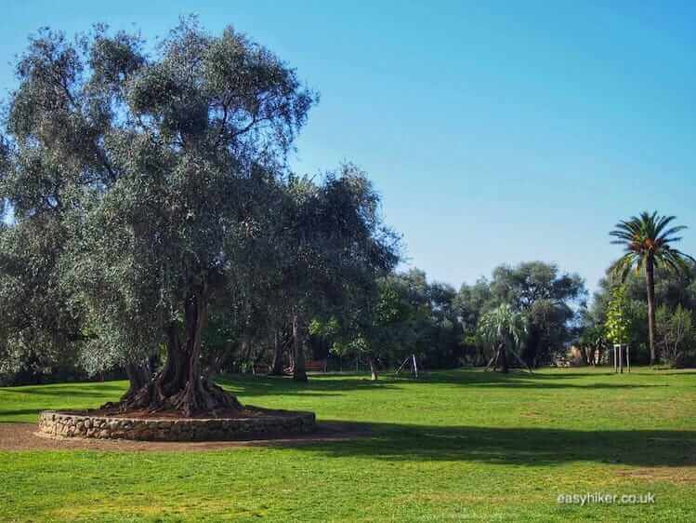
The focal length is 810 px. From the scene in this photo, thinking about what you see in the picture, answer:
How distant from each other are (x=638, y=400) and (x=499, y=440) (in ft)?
55.1

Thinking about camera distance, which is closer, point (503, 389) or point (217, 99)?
point (217, 99)

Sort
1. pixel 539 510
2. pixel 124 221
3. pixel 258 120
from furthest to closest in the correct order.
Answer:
pixel 258 120 > pixel 124 221 > pixel 539 510

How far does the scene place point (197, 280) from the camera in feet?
74.3

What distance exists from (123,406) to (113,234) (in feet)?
24.2

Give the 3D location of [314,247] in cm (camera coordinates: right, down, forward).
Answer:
(-97, -42, 2350)

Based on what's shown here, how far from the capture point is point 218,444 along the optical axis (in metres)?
22.0

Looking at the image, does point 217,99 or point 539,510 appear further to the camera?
point 217,99

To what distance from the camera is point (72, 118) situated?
24020mm

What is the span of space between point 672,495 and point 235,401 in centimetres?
1568

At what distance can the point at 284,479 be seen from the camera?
15.8 m

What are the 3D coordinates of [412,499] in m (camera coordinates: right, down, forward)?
(1.07, 3.97, 13.56)

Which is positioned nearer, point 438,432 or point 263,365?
point 438,432

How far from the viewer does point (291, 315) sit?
25001mm

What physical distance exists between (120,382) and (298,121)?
3344 centimetres

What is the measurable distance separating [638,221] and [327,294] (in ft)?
201

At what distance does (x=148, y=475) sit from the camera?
16424 mm

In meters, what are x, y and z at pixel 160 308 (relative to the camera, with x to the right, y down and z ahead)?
(-5.06, 1.27, 21.85)

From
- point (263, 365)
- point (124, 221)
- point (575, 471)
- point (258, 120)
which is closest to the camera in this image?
point (575, 471)

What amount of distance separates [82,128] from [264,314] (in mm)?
7720

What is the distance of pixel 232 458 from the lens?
62.6 ft

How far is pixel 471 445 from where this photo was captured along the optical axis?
22.0 m

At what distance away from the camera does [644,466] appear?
17.3 meters
